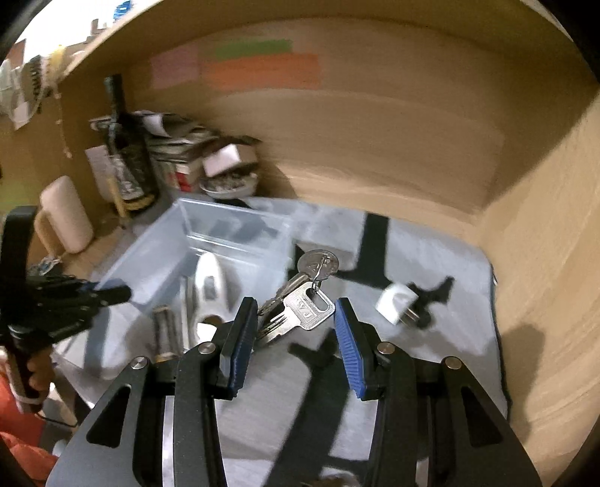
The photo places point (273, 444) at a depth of 14 cm.
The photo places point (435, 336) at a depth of 21 cm.
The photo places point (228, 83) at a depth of 33 cm.
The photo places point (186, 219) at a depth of 29 cm.
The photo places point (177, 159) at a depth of 34 cm.
